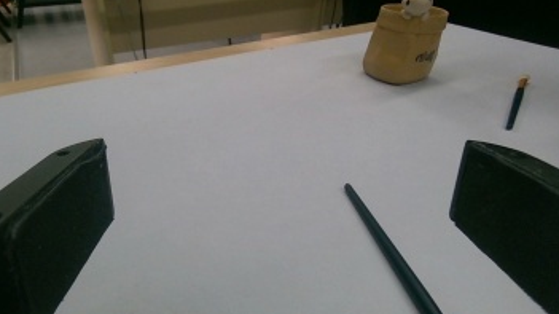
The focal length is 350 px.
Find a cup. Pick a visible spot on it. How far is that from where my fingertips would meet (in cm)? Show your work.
Where the fingertips would meet: at (276, 166), depth ≈ 11.2 cm
Cup: at (400, 54), depth ≈ 38.1 cm
Ahead = object depth - fingertip depth = 38.1 - 11.2 = 26.9 cm
Right of the fingertips ≈ 16.4 cm
Down from the fingertips ≈ -10.7 cm
Straight-line distance = sqrt(ahead^2 + right^2 + down^2) = sqrt(26.9^2 + 16.4^2 + (-10.7)^2) = 33.3 cm
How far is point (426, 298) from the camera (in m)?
0.163
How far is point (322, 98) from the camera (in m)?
0.368
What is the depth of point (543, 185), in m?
0.067
